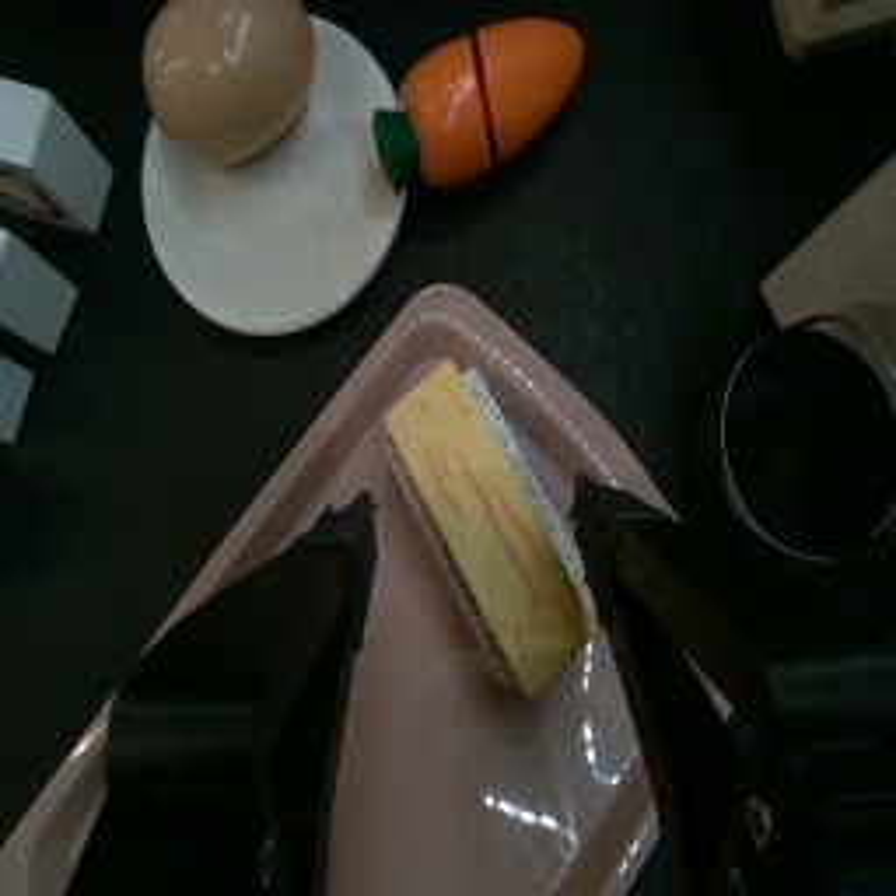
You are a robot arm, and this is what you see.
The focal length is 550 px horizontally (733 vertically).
1. How big is the carrot at pixel [488, 89] along its longest side (cm)? Just the number.
6.8
2. Which is further into the scene, the white plate at pixel [260, 229] or the brown ball at pixel [225, 71]?
white plate
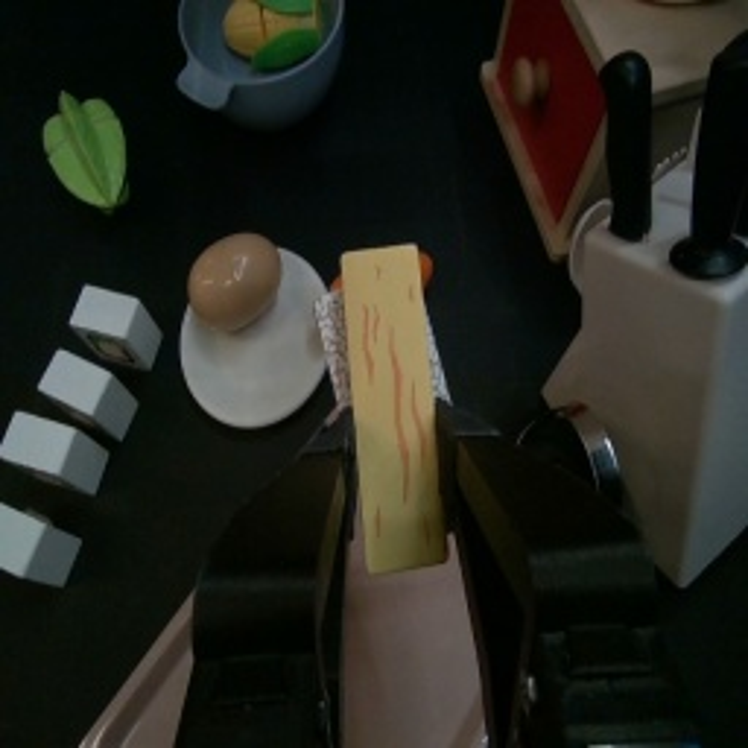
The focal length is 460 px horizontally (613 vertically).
3. Which is further into the scene, the pale yellow block at pixel [390, 395] or the green leaf at pixel [89, 150]?
green leaf
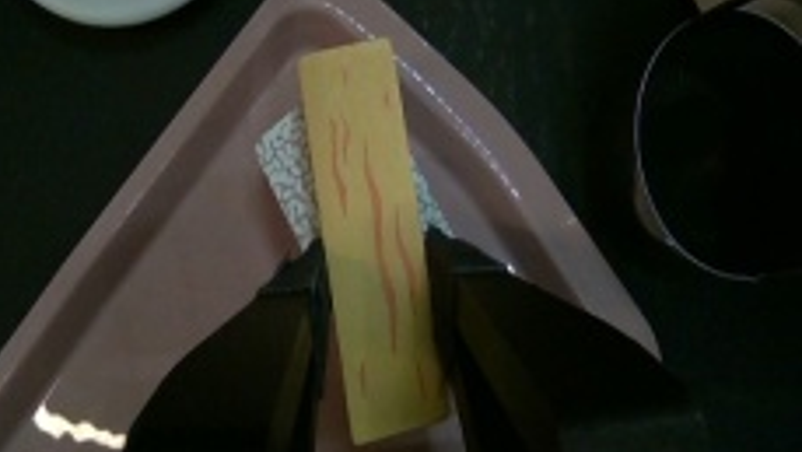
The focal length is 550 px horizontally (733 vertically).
4. Which is further into the scene, the egg block at pixel [365, 211] or the pink tray at pixel [117, 282]?
pink tray
